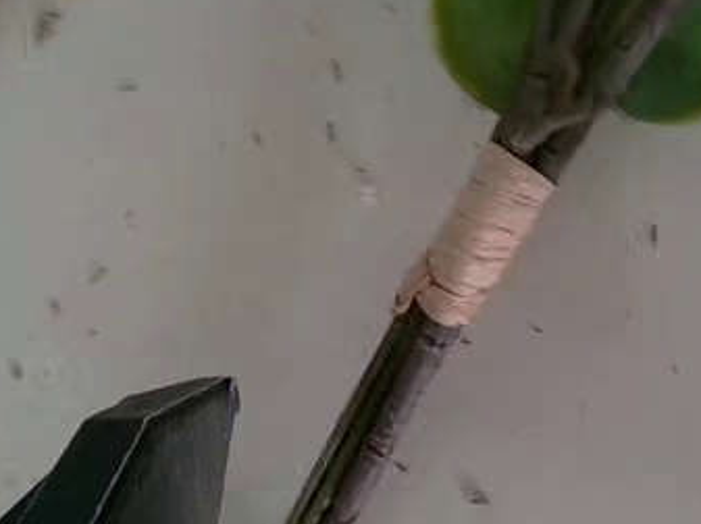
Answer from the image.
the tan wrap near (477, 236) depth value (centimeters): 13.1
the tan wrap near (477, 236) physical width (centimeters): 1.3
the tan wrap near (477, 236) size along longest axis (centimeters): 2.9
